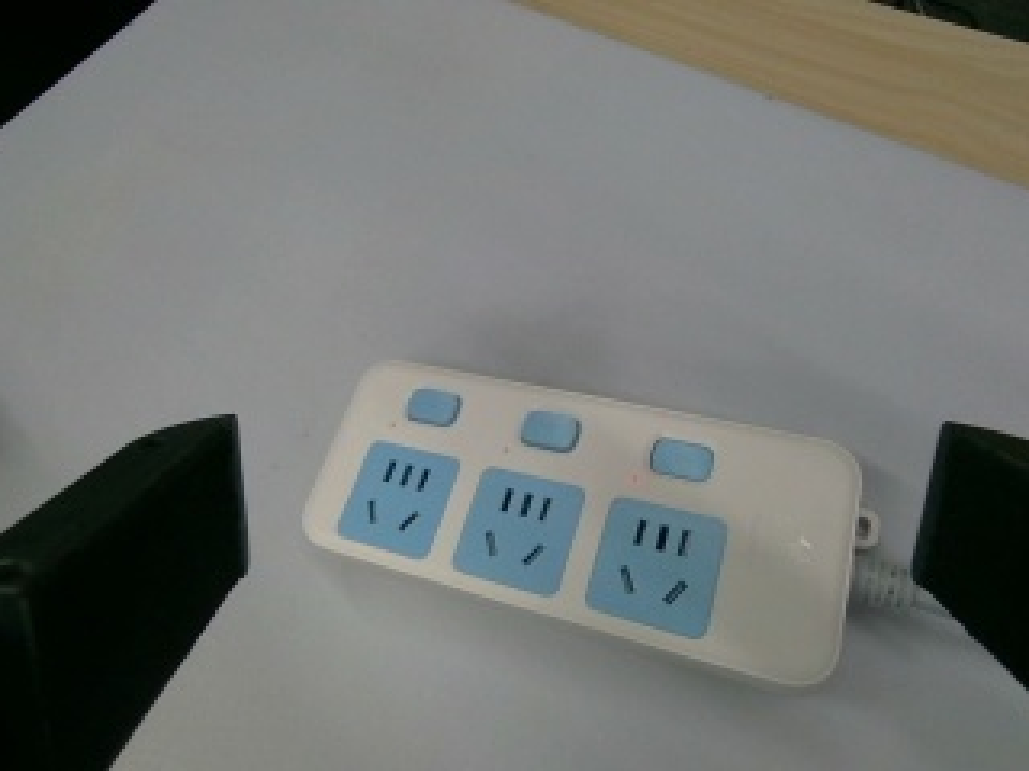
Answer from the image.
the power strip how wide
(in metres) 0.069 m.
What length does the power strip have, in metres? 0.163 m.
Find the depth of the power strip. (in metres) 0.204 m.
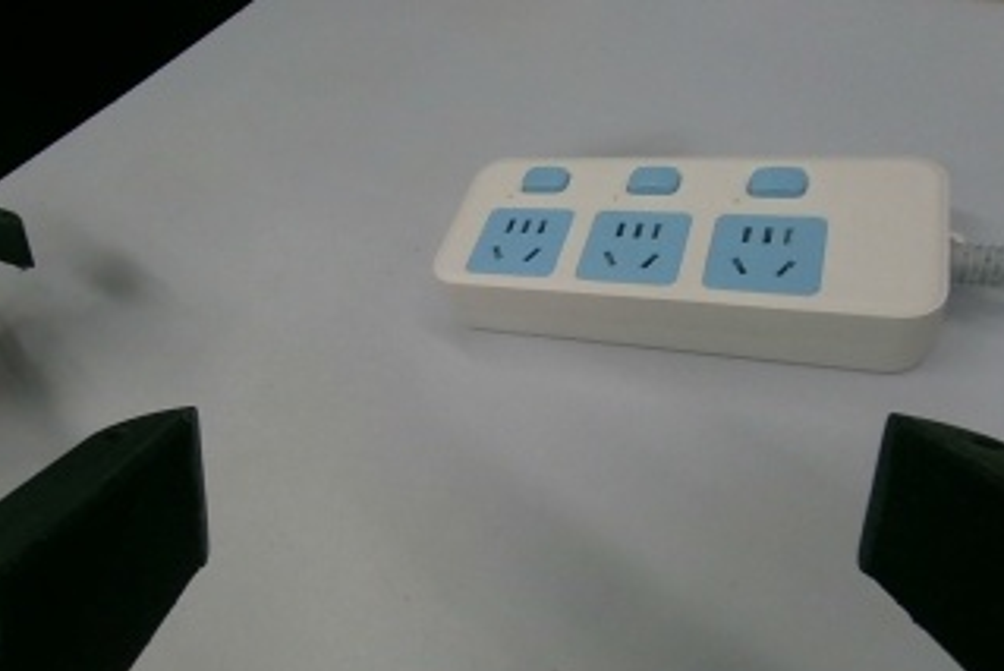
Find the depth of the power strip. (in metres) 0.217 m.
